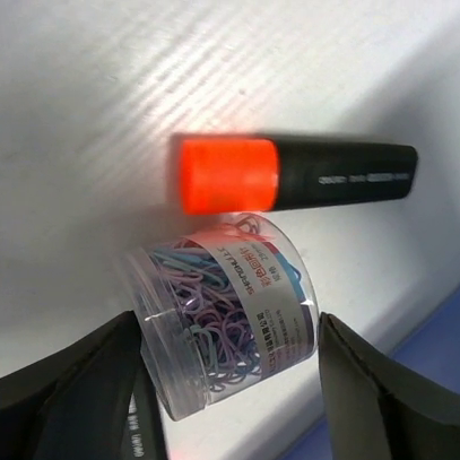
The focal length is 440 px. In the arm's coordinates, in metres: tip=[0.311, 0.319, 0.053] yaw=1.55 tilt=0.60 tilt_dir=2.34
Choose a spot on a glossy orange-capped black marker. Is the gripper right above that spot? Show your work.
Glossy orange-capped black marker: pixel (230, 173)
Going straight down, the gripper lands at: (228, 324)
Offset right in the image ≈ 0.012 m
Offset up in the image ≈ 0.044 m
Image right, in the arm's axes = (cos(yaw), sin(yaw)) = (cos(1.55), sin(1.55)) = (0.021, 1.000)
Image up, in the arm's axes = (-sin(yaw), cos(yaw)) = (-1.000, 0.021)
Move = offset right × image right + offset up × image up = 0.012 × (0.021, 1.000) + 0.044 × (-1.000, 0.021) = (-0.044, 0.013) m
Target = tip + move = (0.311, 0.319) + (-0.044, 0.013) = (0.267, 0.332) m
Length of the move = √((-0.044)² + 0.013²) = 0.046 m
Lined up (within 0.02 m)? 0.046 ≥ 0.02, so no
